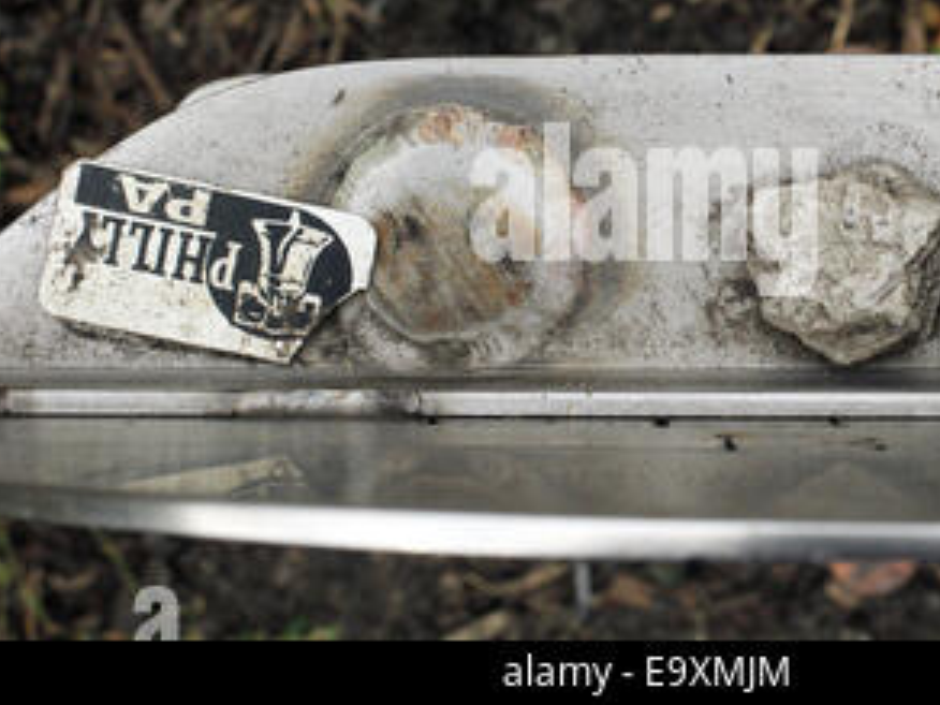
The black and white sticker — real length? Around 4.7 centimetres long.
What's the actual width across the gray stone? 3.1 centimetres, roughly.
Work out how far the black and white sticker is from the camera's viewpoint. The camera is 25.1 centimetres from the black and white sticker.
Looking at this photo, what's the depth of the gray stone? Somewhere near 24.5 centimetres.
